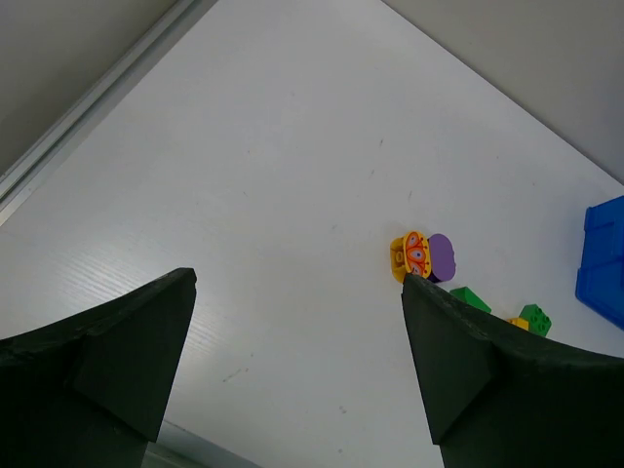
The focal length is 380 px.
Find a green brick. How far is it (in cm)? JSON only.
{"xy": [540, 324], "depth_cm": 53.3}
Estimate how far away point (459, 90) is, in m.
0.64
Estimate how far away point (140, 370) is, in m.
0.10
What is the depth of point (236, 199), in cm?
44.5
